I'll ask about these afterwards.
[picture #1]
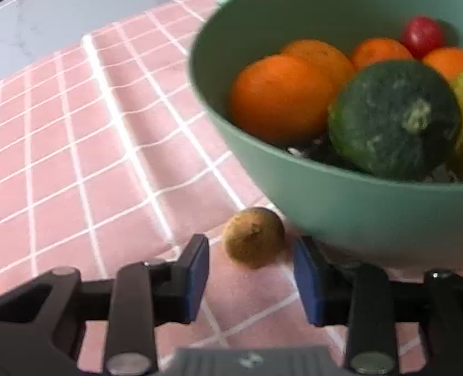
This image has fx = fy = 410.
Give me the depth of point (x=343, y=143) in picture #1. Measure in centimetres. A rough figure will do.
10
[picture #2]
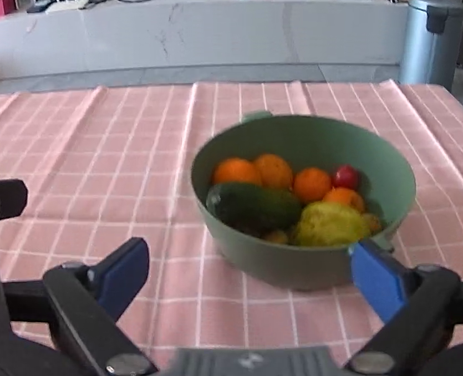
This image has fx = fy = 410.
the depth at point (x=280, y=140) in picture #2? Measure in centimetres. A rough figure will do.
44
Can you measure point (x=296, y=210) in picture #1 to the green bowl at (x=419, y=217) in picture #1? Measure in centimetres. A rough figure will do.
4
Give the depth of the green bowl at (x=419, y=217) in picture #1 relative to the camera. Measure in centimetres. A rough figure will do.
10
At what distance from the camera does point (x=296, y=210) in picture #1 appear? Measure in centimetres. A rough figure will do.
13
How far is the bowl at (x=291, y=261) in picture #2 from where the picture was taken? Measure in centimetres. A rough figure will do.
29
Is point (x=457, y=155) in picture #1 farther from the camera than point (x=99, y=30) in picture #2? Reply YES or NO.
NO
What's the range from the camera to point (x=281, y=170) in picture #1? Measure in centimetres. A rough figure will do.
11
